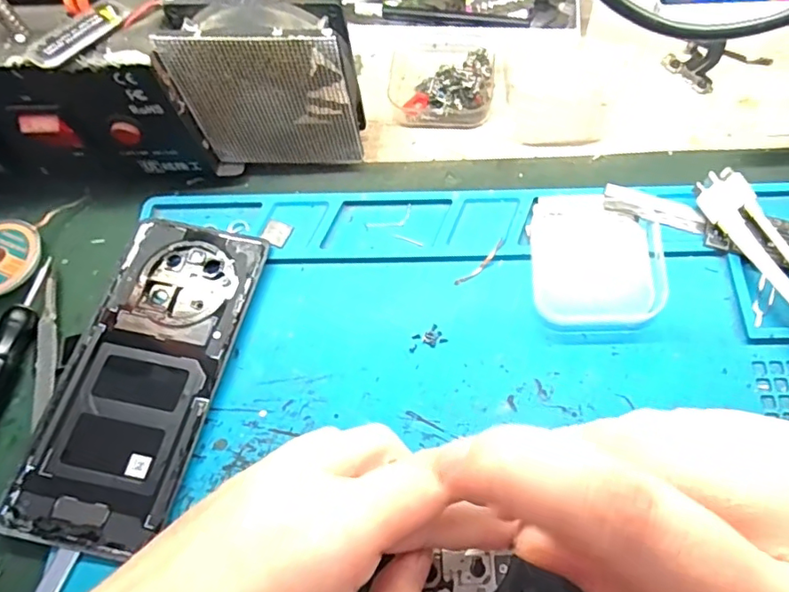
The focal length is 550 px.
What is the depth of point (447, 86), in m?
0.323
